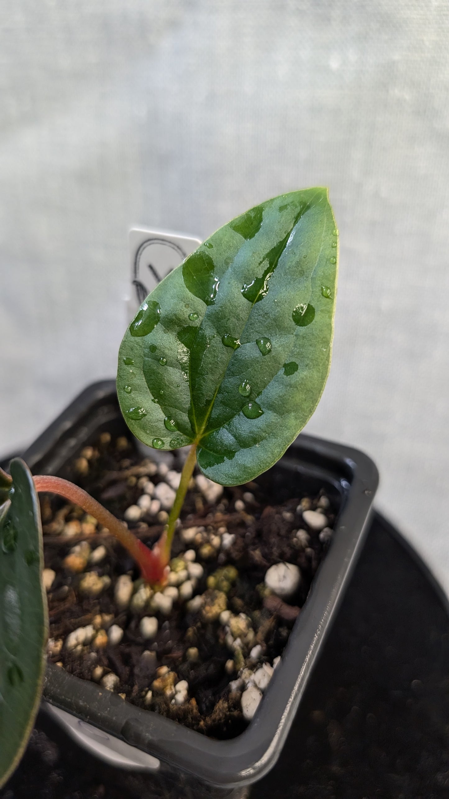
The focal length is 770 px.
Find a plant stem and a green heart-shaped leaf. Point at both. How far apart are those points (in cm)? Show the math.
Plant stem: at (115, 527), depth: about 15.0 cm
Green heart-shaped leaf: at (237, 340), depth: about 13.3 cm
Offset in the image plane: about 4.3 cm
Depth offset = 15.0 - 13.3 = 1.7 cm
Distance = sqrt(offset in the image plane^2 + depth offset^2) = sqrt(4.3^2 + 1.7^2) = 4.6 cm
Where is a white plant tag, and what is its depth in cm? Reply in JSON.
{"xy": [154, 260], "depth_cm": 18.6}
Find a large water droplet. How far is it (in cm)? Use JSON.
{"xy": [200, 276], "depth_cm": 13.3}
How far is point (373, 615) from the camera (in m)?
0.205
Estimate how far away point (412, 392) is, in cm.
24.7
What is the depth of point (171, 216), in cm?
23.6
